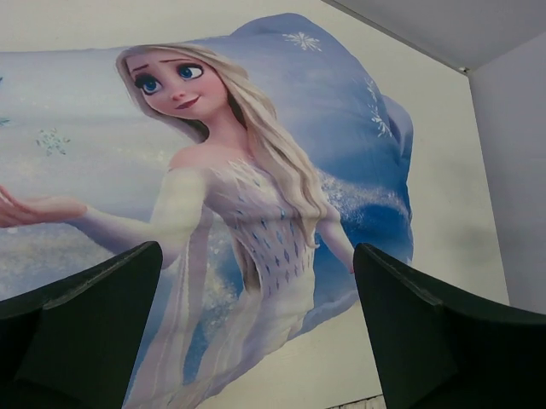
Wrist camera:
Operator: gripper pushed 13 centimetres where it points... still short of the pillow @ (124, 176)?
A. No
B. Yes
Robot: A
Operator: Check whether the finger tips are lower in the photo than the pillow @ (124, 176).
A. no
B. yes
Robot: B
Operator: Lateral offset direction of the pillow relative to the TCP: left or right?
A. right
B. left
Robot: B
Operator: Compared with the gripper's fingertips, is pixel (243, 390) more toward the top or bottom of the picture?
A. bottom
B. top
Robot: A
